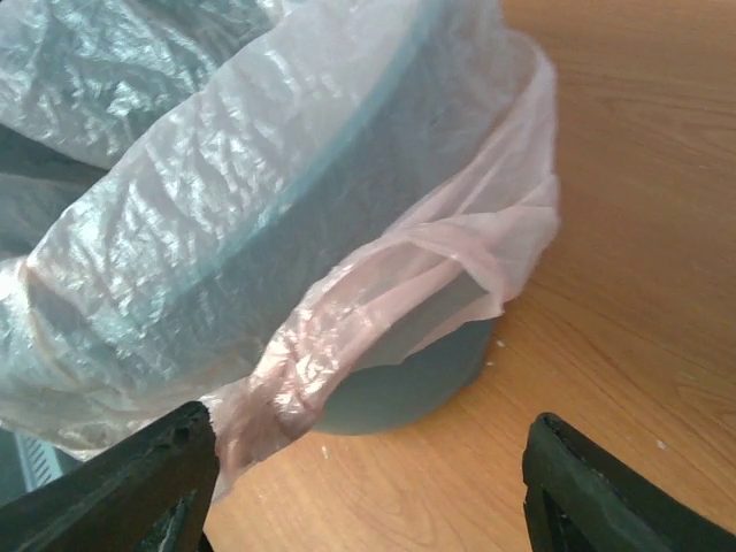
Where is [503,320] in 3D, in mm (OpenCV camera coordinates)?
(105, 36, 348)

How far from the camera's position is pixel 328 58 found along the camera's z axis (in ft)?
0.332

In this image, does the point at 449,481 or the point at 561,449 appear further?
the point at 449,481

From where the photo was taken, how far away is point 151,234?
0.097 metres

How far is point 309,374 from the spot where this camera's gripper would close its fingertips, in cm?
1.9

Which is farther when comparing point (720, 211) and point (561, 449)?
point (720, 211)

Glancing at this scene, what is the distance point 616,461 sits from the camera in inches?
2.66

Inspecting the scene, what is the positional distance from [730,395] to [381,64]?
0.998 ft

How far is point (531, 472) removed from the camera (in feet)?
0.297

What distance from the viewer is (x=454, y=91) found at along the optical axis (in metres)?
0.119

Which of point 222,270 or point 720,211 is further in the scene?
point 720,211

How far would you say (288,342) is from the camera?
0.343 feet

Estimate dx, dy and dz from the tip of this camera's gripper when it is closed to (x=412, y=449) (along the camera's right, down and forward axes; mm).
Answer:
(31, 96, 234)

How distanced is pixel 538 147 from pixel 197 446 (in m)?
0.121

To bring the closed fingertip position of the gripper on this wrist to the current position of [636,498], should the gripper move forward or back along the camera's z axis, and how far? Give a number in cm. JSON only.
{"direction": "back", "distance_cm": 3.8}

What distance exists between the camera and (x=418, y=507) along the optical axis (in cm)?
31.1

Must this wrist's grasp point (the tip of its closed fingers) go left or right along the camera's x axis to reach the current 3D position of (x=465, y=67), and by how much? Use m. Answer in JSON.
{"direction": "right", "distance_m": 0.025}

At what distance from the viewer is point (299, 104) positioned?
9.9cm

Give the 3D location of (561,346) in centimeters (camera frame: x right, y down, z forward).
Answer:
(14.0, 5.2, 32.3)

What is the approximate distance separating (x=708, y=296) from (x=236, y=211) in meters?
0.332

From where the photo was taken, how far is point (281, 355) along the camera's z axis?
0.104m

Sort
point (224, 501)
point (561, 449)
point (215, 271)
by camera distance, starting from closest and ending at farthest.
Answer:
point (561, 449) < point (215, 271) < point (224, 501)

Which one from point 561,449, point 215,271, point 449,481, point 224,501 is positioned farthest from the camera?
point 224,501

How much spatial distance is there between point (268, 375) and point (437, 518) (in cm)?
25.6

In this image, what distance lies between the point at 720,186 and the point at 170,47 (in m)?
0.380

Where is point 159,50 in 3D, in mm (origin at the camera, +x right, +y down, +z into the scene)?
(-104, -112, 222)

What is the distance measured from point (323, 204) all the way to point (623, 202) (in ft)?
1.081
